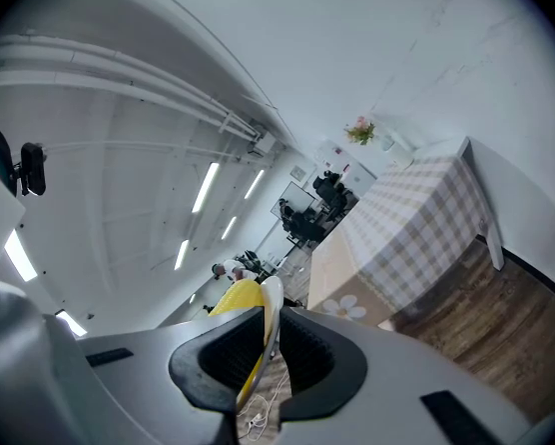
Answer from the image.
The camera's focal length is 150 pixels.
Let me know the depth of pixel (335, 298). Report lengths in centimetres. 50 cm
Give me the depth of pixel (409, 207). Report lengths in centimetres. 41 cm
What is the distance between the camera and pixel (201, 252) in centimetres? 481 cm
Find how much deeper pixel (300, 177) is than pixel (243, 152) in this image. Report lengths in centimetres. 85 cm
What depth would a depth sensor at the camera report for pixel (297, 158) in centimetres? 447 cm
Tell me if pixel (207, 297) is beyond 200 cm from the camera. yes
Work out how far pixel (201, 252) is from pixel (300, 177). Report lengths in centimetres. 413 cm
